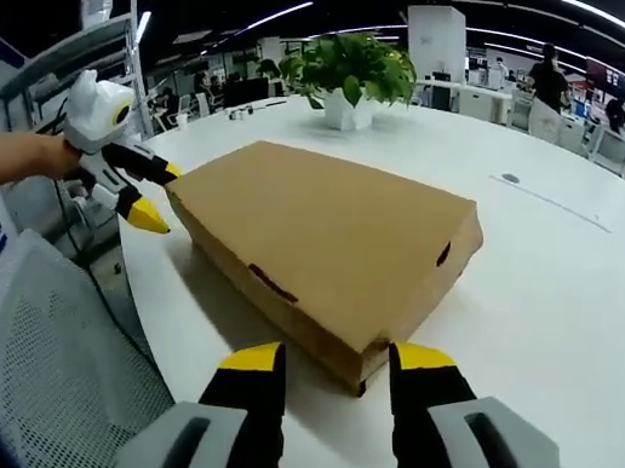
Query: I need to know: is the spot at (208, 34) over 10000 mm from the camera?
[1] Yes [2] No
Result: 2
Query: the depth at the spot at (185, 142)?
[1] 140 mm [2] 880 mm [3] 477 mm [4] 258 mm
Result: 2
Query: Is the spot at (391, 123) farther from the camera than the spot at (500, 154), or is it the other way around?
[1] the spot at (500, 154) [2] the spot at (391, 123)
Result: 2
